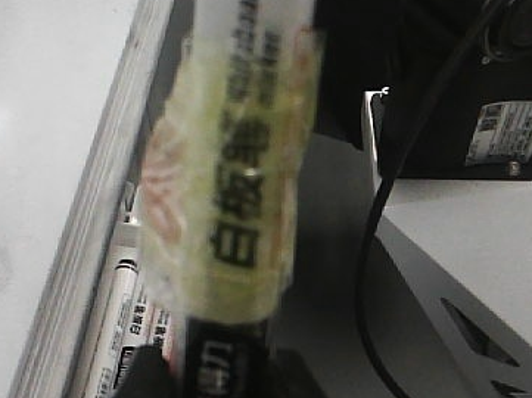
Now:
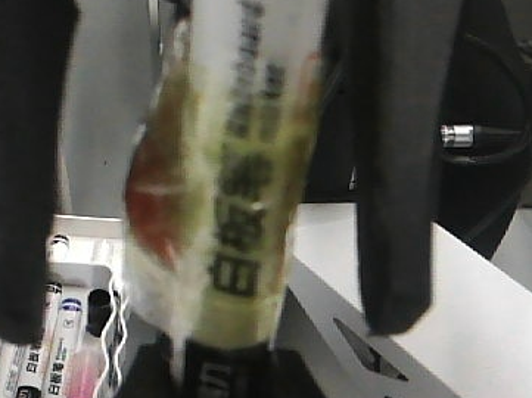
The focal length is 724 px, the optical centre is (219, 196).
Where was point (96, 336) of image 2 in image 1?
hidden
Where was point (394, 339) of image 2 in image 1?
[504, 322]
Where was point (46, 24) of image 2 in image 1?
moved
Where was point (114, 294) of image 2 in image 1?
hidden
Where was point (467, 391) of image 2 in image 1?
out of view
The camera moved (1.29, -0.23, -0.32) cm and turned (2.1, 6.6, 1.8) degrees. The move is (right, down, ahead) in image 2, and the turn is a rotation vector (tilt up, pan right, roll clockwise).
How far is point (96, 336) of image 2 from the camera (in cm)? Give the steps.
Match in image 1: hidden, so can't triangulate
Depth by eye ≈ 46.1 cm
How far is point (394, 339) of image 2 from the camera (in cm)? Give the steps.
Match in image 1: (504, 322)
Lens distortion: small
With the camera's turn undone = (504, 322) rotated by (-2.1, -6.6, -1.8) degrees = (417, 337)
Shift in x = 417 − 394 = 23 px
Pixels from centre = 417 − 219 = 198 px
Depth = (focal length × move right − pixels from centre × move ahead) ÷ shift = (724 × 1.29 − 198 × (-0.32)) ÷ 23 = (933.96 − (-63.36)) ÷ 23 = 997.32 ÷ 23 = 43.4 cm
